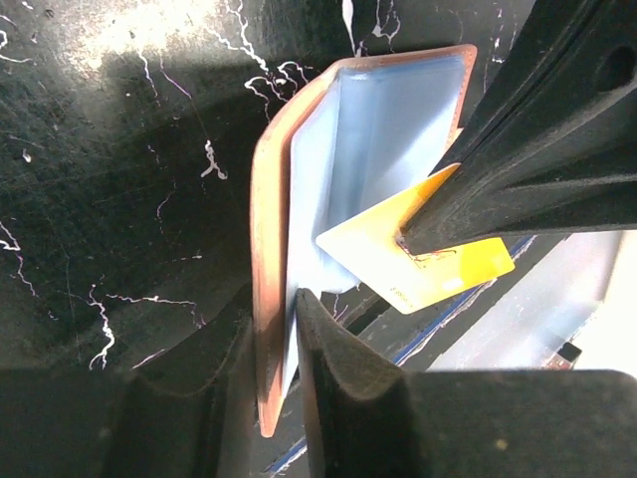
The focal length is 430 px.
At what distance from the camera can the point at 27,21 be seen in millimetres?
91

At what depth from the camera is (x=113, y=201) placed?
0.410ft

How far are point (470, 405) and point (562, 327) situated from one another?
75.4cm

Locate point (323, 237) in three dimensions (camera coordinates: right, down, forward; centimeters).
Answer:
(0.2, -0.1, 15.7)

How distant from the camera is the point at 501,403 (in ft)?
0.11

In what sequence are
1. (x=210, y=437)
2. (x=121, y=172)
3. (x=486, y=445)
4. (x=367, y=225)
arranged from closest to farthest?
1. (x=486, y=445)
2. (x=210, y=437)
3. (x=121, y=172)
4. (x=367, y=225)

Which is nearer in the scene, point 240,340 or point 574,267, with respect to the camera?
point 240,340

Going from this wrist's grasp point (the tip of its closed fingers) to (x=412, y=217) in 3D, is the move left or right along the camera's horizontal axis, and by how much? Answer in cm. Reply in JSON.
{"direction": "right", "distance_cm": 4.7}

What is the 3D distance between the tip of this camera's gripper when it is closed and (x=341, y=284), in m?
0.06

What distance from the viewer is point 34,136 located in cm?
10.3

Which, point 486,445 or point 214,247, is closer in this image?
point 486,445

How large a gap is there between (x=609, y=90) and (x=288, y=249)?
8.4 cm

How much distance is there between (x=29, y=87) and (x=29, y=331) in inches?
2.94

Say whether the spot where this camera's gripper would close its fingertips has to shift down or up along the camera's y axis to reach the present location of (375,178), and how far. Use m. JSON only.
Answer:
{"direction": "up", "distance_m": 0.043}

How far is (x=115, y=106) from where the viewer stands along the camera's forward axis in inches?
4.42

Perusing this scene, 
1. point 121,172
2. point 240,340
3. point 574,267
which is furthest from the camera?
point 574,267

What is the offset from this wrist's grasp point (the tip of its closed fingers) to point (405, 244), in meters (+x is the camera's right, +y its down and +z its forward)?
(0.047, -0.017, 0.017)

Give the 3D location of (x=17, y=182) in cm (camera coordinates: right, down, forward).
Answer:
(-7.8, -1.5, 10.5)

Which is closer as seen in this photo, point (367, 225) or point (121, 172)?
point (121, 172)

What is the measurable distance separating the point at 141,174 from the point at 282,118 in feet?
0.16

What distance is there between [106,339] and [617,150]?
6.73 inches

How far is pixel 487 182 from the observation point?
0.428 feet

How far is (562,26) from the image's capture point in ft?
0.36

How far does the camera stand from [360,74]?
0.484 ft

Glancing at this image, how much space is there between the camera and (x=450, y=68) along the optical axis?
0.558 ft

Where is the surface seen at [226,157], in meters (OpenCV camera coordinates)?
(-0.031, -0.027, 0.143)
